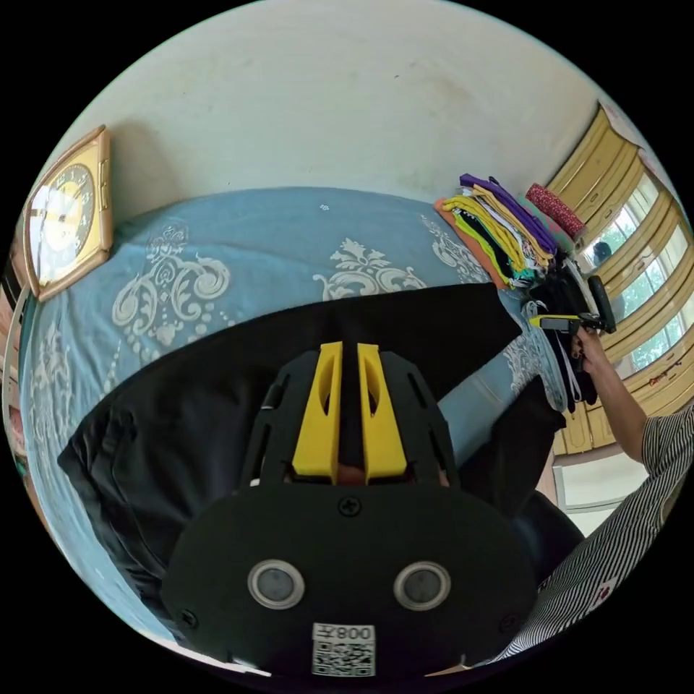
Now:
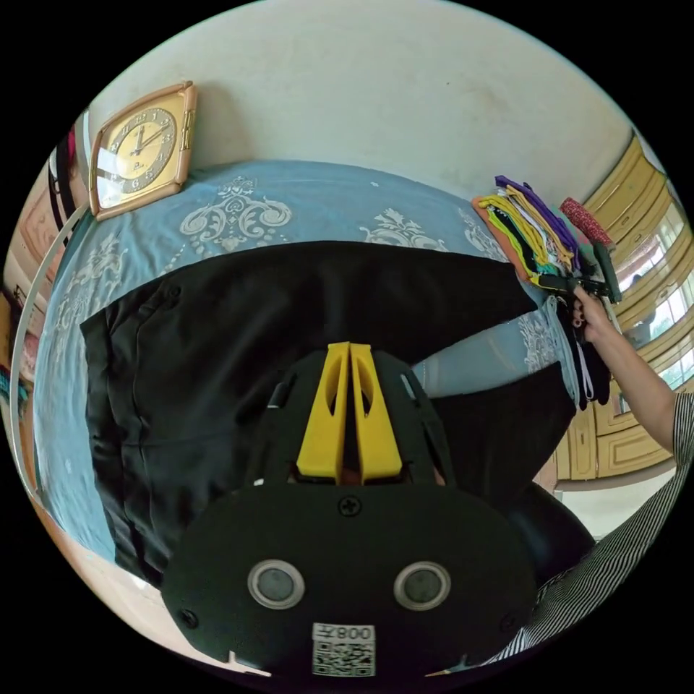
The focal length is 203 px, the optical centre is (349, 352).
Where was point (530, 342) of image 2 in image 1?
[514, 362]
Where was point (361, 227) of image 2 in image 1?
[315, 276]
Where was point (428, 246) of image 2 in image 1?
[397, 281]
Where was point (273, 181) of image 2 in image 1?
[207, 227]
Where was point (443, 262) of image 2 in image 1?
[418, 299]
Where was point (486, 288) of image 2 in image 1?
[465, 317]
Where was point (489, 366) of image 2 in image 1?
[477, 412]
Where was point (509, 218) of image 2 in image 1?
[478, 221]
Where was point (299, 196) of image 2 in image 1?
[238, 246]
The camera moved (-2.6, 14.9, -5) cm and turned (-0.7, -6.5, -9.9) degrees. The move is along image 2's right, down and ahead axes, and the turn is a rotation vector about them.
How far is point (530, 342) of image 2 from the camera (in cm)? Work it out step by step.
In image 1: (514, 362)
Lens distortion: too large to triangulate
Estimated depth ≈ 50.1 cm
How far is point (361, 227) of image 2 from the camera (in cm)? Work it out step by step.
In image 1: (315, 276)
Lens distortion: too large to triangulate
Estimated depth ≈ 47.0 cm
